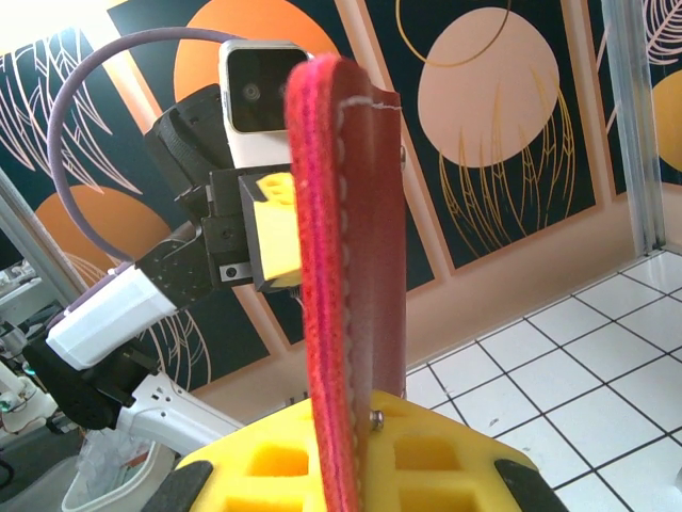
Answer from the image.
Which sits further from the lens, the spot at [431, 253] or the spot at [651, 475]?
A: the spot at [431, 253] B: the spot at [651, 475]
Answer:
A
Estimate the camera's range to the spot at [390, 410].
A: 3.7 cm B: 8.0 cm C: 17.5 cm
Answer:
B
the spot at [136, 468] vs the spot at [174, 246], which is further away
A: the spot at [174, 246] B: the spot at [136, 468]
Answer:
B
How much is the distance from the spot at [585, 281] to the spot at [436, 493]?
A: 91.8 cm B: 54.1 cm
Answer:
A
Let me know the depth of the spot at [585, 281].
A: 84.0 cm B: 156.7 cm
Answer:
A
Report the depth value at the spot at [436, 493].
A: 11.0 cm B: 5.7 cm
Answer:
B
